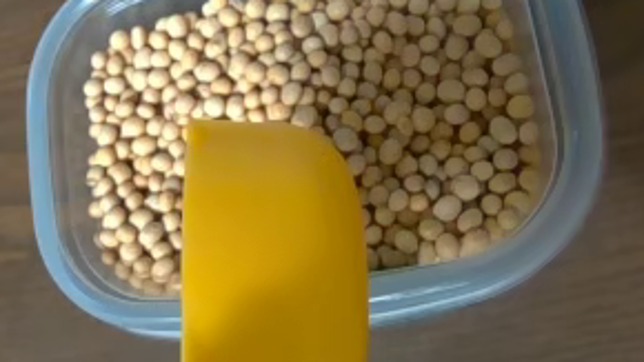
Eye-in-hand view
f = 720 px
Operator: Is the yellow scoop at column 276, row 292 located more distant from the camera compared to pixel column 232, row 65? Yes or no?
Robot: No.
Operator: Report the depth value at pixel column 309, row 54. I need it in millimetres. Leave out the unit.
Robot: 229
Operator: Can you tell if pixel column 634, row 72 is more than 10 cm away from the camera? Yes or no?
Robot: Yes.
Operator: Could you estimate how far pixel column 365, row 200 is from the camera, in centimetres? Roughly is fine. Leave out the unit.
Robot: 22
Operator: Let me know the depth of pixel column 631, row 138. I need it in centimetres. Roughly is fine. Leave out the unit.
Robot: 26
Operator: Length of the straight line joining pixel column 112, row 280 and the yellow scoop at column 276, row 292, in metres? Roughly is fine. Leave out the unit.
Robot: 0.12
